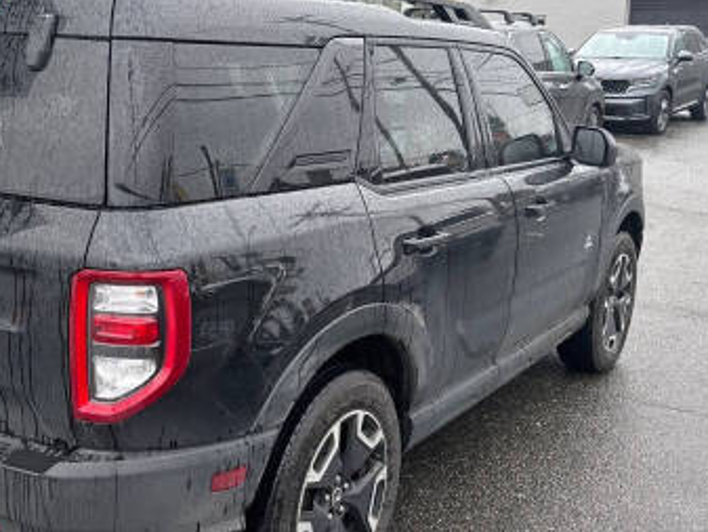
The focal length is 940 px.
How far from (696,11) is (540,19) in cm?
1767

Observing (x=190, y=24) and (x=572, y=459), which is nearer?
(x=190, y=24)

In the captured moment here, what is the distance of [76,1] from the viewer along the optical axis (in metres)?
2.21

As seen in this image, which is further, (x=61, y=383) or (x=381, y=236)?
(x=381, y=236)

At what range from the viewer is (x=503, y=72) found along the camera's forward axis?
3869mm

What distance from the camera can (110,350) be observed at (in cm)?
212

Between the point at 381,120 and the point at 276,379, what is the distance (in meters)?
0.97

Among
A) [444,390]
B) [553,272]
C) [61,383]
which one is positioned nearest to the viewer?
[61,383]

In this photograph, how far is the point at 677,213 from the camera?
9725mm

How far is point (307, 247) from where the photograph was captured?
250 cm

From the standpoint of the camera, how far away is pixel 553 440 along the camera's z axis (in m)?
4.27

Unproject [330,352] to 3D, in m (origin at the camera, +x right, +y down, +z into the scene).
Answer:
(-0.07, 0.23, 2.58)

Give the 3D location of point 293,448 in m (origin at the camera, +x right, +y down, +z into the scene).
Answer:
(-0.17, 0.49, 2.54)

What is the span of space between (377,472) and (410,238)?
2.40 ft

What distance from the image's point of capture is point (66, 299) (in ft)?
6.88

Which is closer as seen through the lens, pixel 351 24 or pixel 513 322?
pixel 351 24

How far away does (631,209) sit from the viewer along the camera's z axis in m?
4.98

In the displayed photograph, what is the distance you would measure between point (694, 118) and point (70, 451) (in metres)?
19.1

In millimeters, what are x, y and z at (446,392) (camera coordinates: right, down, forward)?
(317, 439, 3344)

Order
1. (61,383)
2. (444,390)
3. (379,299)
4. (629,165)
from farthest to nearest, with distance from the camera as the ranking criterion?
(629,165) > (444,390) > (379,299) > (61,383)

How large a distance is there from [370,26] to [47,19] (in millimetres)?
1118

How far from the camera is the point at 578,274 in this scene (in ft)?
14.3

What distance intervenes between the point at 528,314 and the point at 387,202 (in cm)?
120
